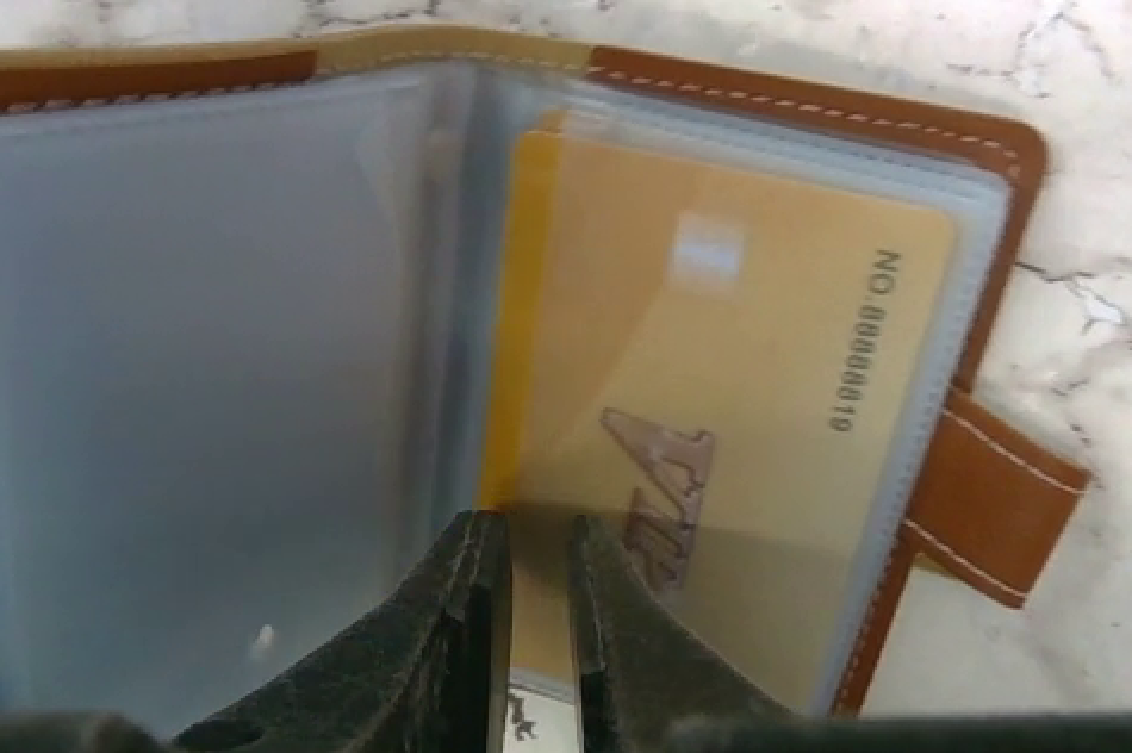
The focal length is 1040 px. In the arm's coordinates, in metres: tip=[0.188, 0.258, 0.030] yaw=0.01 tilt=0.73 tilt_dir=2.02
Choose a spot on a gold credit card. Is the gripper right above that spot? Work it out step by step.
Gold credit card: pixel (718, 294)
Going straight down, the gripper lands at: (583, 499)
Error right in the image ~ 0.027 m
Error up in the image ~ 0.037 m
Image right, in the arm's axes = (cos(yaw), sin(yaw)) = (cos(0.01), sin(0.01)) = (1.000, 0.010)
Image up, in the arm's axes = (-sin(yaw), cos(yaw)) = (-0.010, 1.000)
Move = error right * image right + error up * image up = 0.027 * (1.000, 0.010) + 0.037 * (-0.010, 1.000) = (0.027, 0.037) m
Target = tip + move = (0.188, 0.258) + (0.027, 0.037) = (0.215, 0.295) m
Distance to move = sqrt(0.027**2 + 0.037**2) = 0.046 m
Lined up (within 0.02 m)? 0.046 >= 0.02, so no
